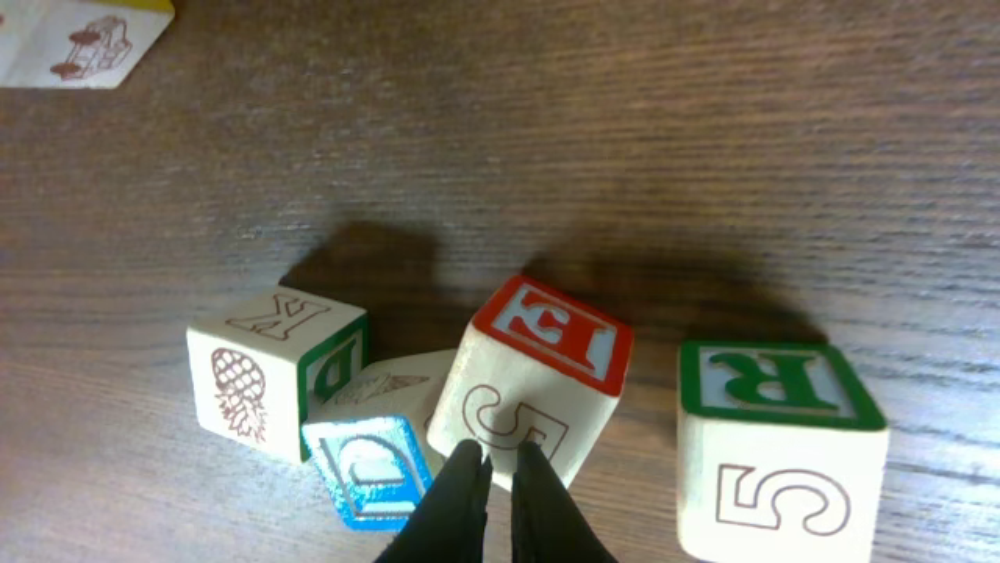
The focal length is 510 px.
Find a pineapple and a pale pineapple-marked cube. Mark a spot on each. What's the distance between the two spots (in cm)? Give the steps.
Pineapple: pixel (241, 382), depth ≈ 11.5 cm
Pale pineapple-marked cube: pixel (275, 351), depth ≈ 11.0 cm
Gap in the image plane ≈ 1.3 cm
Depth gap = 11.5 - 11.0 = 0.5 cm
Distance = √(gap in the image plane² + depth gap²) = √(1.3² + 0.5²) = 1.4 cm
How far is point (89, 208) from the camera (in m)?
0.16
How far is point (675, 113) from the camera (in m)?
0.10
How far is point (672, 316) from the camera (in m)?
0.11
